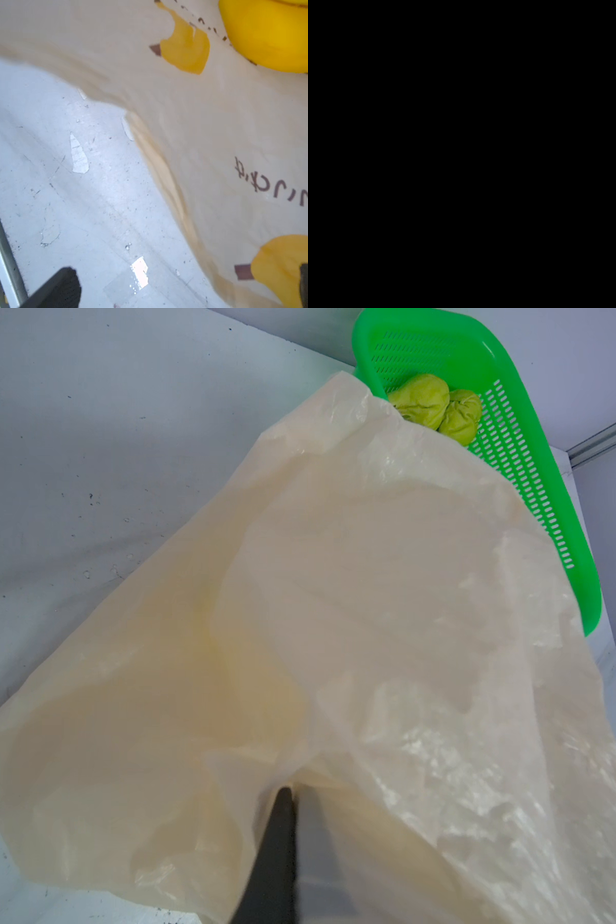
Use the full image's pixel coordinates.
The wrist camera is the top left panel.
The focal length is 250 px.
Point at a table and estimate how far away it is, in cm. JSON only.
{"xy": [84, 191], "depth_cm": 19.4}
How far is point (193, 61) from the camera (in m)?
0.187
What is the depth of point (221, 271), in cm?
18.5
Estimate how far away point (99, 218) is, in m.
0.193
